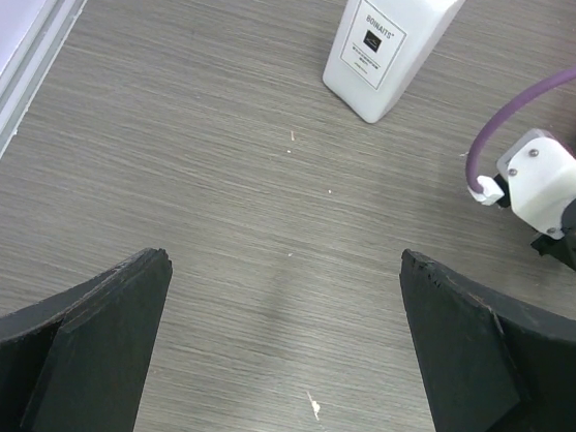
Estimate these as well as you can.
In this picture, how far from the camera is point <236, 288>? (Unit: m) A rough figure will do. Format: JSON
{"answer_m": 0.34}

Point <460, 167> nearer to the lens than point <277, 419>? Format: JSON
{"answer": false}

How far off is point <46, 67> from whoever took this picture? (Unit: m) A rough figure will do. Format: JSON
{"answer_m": 0.39}

